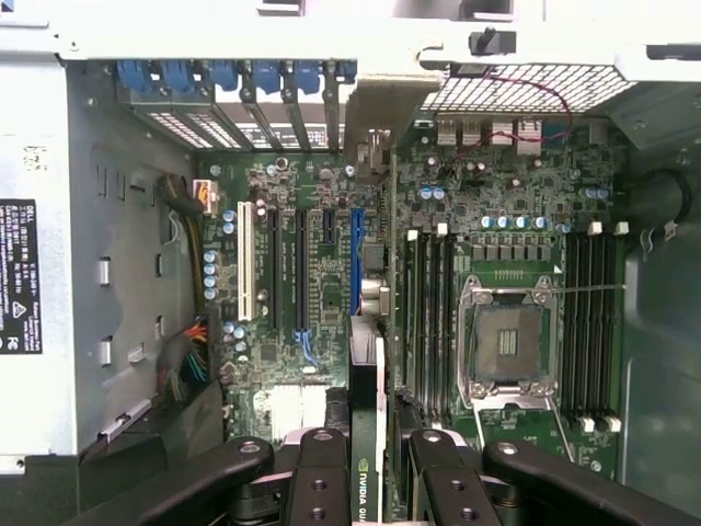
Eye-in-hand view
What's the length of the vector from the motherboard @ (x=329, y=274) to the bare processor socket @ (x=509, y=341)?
14.7 centimeters
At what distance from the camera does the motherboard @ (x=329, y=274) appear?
32.5 centimeters
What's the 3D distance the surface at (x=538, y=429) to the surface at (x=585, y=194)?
18.5 centimeters
